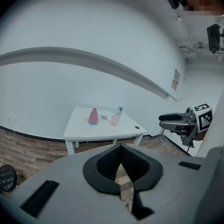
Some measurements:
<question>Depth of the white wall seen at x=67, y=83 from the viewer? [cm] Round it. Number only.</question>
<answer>78</answer>
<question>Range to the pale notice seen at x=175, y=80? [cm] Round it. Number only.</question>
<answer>128</answer>
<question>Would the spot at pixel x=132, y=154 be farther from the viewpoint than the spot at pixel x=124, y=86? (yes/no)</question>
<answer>no</answer>
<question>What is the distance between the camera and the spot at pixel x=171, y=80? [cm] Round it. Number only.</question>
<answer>118</answer>
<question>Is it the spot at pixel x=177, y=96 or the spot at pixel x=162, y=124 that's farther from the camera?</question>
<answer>spot at pixel x=177, y=96</answer>
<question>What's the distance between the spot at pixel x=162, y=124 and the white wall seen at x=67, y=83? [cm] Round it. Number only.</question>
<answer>106</answer>
